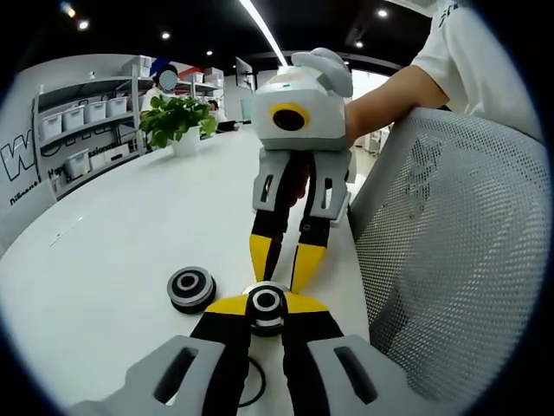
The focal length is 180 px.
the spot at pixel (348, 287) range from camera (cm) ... 14.8
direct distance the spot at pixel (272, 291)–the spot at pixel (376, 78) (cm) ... 660.3
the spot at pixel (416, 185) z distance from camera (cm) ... 15.8
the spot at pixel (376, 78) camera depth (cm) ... 397.2
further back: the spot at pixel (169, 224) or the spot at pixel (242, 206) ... spot at pixel (242, 206)
